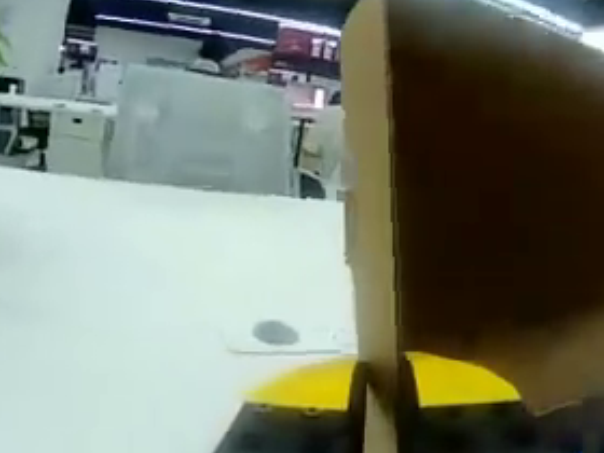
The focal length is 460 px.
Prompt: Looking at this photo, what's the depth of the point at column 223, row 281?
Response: 47.5 cm

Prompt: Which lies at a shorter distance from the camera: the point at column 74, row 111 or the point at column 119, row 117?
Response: the point at column 119, row 117

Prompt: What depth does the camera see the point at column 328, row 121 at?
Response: 265.2 cm

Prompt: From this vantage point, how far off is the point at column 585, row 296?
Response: 18.0 cm

